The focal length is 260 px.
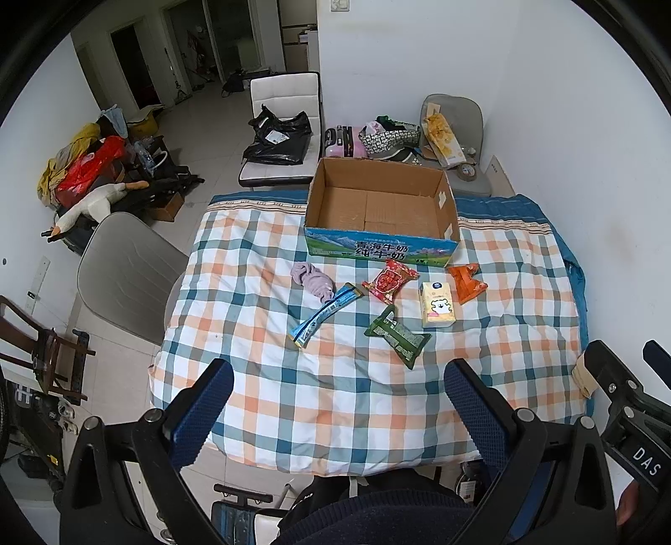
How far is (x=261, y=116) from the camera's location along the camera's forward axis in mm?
1152

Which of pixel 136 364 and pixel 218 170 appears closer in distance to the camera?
pixel 136 364

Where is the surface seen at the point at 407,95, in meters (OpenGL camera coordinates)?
(0.376, 1.026, -1.082)

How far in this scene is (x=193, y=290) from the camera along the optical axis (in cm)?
56.4

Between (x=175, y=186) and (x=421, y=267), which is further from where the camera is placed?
(x=175, y=186)

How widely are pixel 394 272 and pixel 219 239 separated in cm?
45.1

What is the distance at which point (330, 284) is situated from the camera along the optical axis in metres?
0.53

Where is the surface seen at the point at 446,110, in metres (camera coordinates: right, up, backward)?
(0.588, 0.945, -1.072)

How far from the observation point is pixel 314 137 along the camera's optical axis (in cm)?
131.8

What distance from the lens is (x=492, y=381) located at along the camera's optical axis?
1.515 feet

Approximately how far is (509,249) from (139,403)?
1.90m

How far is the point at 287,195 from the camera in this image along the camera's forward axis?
697 mm

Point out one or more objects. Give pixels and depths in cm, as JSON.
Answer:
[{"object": "purple cloth", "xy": [313, 280], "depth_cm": 54.0}, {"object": "orange packet", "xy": [466, 283], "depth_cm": 52.4}, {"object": "red snack packet", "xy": [390, 280], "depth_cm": 54.6}, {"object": "yellow tissue pack", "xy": [437, 304], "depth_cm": 49.6}, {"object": "grey chair", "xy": [126, 273], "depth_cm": 65.3}, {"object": "green packet", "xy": [397, 336], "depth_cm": 46.8}]

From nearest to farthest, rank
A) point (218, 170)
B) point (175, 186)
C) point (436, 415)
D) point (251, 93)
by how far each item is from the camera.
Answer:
point (436, 415) < point (251, 93) < point (175, 186) < point (218, 170)

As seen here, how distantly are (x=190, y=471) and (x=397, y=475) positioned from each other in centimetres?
115.7

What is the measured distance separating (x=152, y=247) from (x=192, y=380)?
603 mm

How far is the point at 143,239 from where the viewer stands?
721 mm

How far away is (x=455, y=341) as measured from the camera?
1.646 ft
